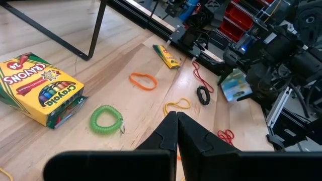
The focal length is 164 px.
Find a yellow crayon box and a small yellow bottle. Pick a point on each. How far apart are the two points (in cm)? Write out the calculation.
Yellow crayon box: pixel (41, 87), depth ≈ 21.6 cm
Small yellow bottle: pixel (166, 56), depth ≈ 47.9 cm
Offset across the image ≈ 20.1 cm
Depth offset = 47.9 - 21.6 = 26.3 cm
Straight-line distance = √(offset across the image² + depth offset²) = √(20.1² + 26.3²) = 33.1 cm
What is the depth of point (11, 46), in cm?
27.0
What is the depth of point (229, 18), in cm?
359.5
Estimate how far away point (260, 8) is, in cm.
336.5
